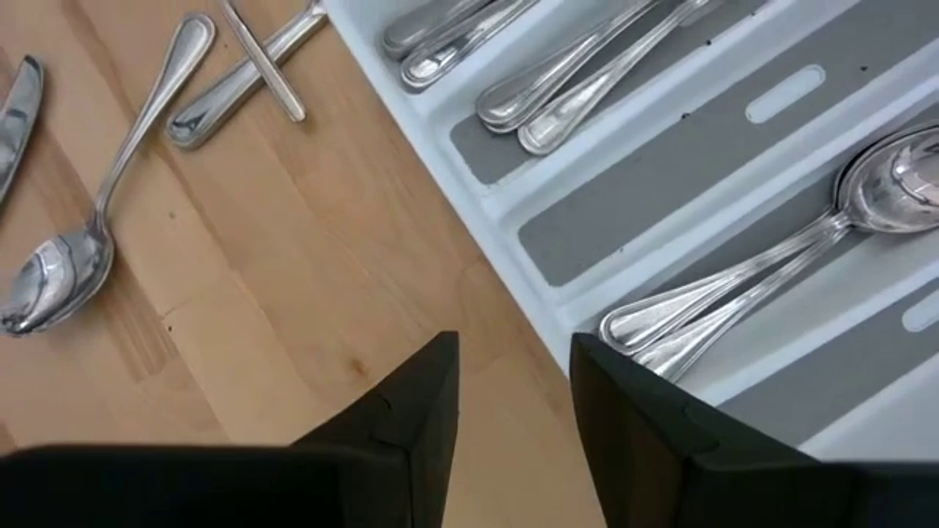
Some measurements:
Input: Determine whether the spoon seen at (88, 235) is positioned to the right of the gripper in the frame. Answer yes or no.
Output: No
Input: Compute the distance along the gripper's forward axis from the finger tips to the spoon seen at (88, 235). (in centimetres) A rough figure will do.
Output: Around 13cm
